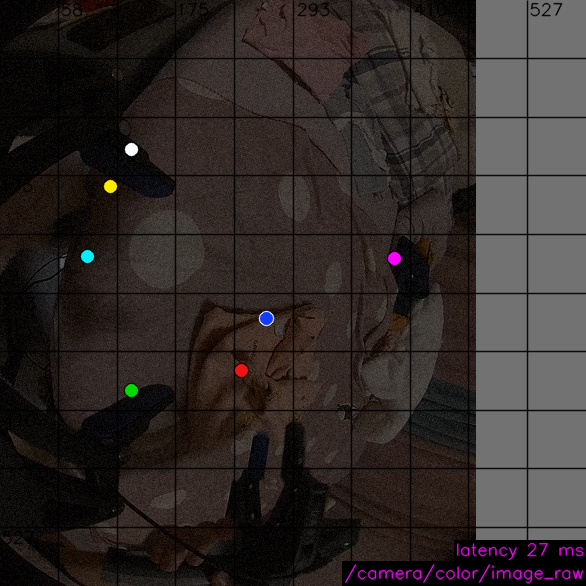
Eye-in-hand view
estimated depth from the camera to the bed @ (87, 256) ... 14.9 centimetres
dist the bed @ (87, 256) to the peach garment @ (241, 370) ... 18.3 centimetres
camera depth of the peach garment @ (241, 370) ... 22.7 centimetres
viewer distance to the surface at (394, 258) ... 59.7 centimetres
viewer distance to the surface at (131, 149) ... 6.8 centimetres
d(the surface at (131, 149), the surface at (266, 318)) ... 21.0 centimetres
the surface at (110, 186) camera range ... 14.2 centimetres
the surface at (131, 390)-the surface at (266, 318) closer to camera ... the surface at (131, 390)
